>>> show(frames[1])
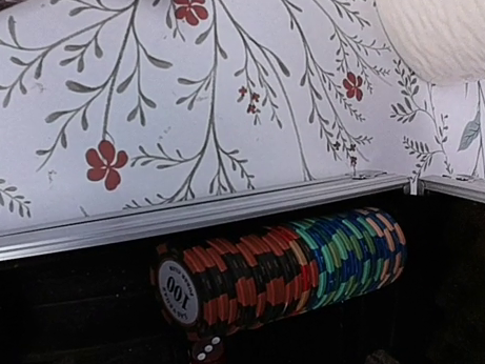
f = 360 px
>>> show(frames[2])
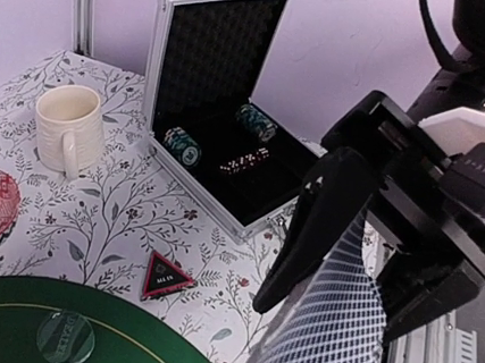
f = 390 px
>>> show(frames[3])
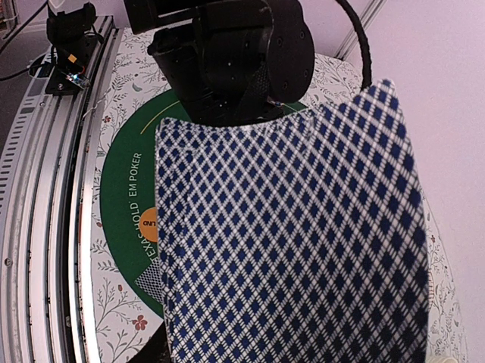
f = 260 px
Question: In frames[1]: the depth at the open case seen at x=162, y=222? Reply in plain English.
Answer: The open case seen at x=162, y=222 appears at a camera distance of 4.6 inches.

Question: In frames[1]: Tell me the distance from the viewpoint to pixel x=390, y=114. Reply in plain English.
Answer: Pixel x=390, y=114 sits 7.4 inches from the camera.

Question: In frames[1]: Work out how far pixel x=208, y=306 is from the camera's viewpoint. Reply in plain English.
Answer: In camera coordinates, pixel x=208, y=306 has a depth of 4.6 inches.

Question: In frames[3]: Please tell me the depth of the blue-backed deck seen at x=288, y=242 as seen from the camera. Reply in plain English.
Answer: The blue-backed deck seen at x=288, y=242 sits 2.5 inches from the camera.

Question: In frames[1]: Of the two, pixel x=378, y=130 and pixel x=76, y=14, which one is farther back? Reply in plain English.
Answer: Of the pair pixel x=378, y=130 and pixel x=76, y=14, the one farther out is pixel x=378, y=130.

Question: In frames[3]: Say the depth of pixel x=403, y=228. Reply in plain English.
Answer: The camera is separated from pixel x=403, y=228 by 1.9 inches.

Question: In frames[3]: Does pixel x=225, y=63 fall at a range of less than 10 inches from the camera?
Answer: Yes.

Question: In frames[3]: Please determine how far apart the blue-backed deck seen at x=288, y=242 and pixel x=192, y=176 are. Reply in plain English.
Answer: distance from the blue-backed deck seen at x=288, y=242 to pixel x=192, y=176 is roughly 1.3 inches

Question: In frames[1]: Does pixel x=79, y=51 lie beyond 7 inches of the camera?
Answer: No.

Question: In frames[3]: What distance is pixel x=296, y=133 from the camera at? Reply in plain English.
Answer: Relative to the camera, pixel x=296, y=133 sits at a depth of 2.8 inches.

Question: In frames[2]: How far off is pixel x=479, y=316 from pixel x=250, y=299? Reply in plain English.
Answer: Going straight from pixel x=250, y=299 to pixel x=479, y=316 covers 13.6 inches.

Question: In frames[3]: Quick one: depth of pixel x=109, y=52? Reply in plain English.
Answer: By my estimate, pixel x=109, y=52 is 18.3 inches from the camera.

